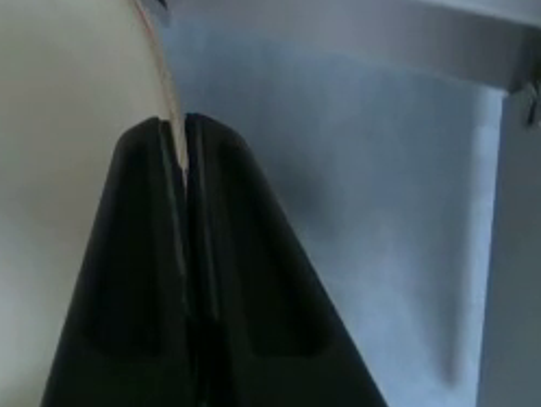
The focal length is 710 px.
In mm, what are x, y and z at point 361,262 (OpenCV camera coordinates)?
(109, 72, 942)

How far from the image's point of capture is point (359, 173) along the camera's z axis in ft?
3.034

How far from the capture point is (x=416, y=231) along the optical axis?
0.934 m

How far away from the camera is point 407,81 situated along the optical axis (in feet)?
2.954

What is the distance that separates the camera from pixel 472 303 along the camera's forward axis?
0.940 meters

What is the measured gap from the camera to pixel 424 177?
0.922 m

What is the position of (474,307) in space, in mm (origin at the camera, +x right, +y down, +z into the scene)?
(241, 125, 940)

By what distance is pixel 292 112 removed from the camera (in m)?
0.913

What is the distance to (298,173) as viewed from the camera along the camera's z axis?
3.049 ft

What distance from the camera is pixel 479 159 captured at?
2.997ft

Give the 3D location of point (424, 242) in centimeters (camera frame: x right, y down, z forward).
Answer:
(18.4, 4.6, 93.6)

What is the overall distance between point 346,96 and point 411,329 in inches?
11.93

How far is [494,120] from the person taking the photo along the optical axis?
90.3 centimetres
